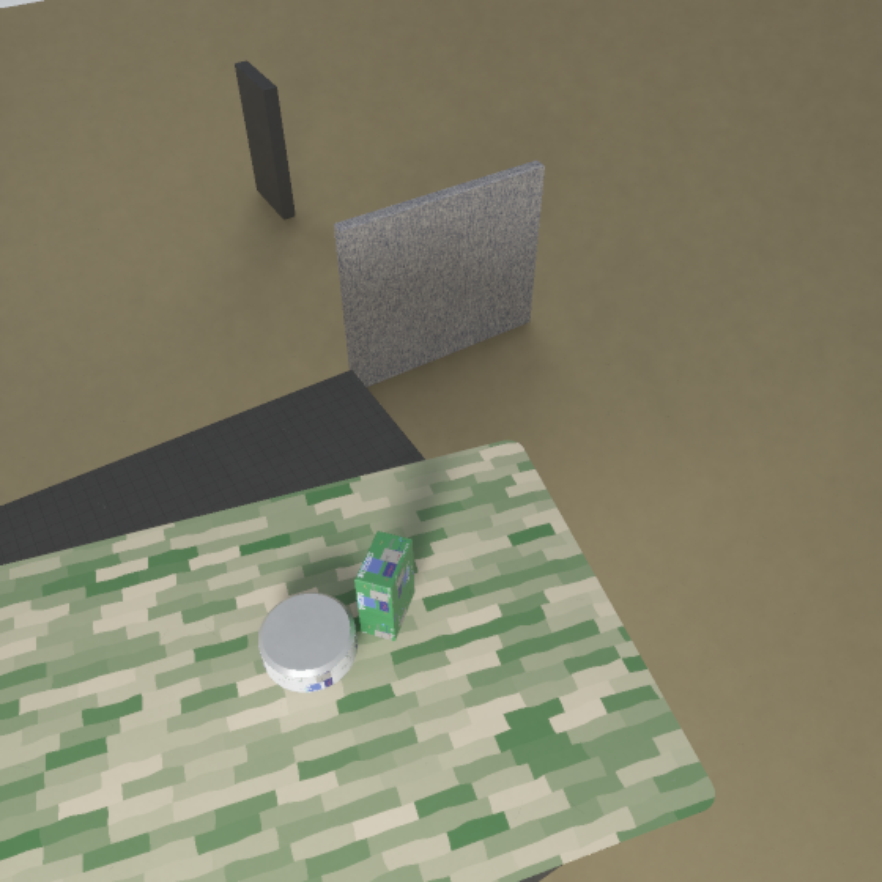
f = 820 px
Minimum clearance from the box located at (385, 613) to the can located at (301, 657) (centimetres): 0.6 cm
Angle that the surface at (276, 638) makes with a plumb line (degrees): 90°
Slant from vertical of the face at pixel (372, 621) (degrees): 0°
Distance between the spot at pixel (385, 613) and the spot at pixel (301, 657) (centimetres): 8.0 cm
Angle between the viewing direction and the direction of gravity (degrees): 44°
